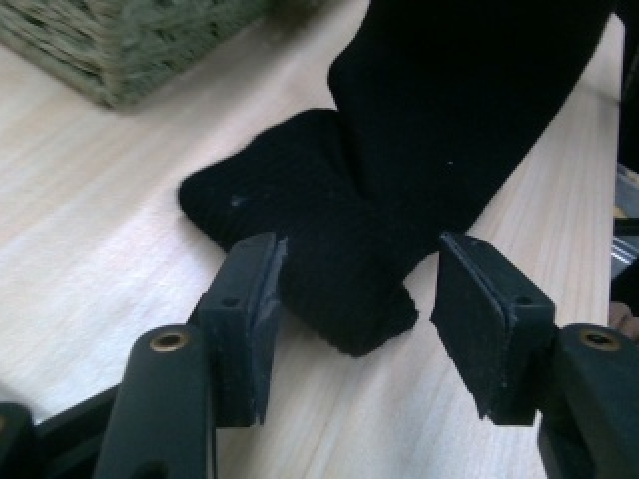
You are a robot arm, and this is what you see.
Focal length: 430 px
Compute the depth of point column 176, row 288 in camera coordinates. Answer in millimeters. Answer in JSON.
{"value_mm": 127}
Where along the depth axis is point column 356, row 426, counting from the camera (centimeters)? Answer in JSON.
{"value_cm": 12.3}
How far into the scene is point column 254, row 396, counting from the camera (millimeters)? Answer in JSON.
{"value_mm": 71}
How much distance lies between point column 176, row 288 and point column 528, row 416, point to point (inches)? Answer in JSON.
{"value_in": 3.8}
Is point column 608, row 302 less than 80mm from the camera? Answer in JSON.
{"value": false}
